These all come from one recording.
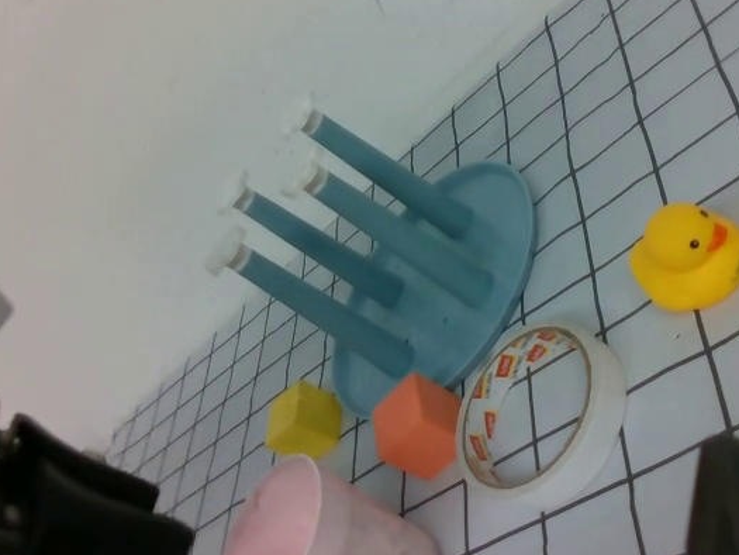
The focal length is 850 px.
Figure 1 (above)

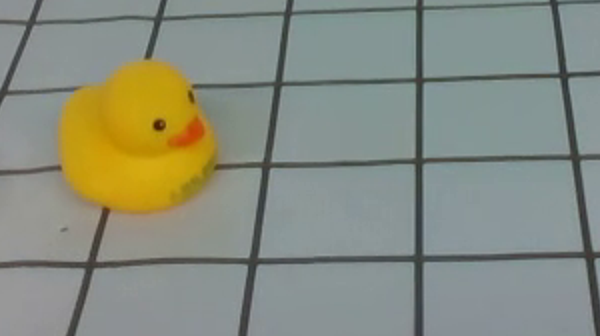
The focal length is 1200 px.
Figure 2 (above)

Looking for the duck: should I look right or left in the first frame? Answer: Right
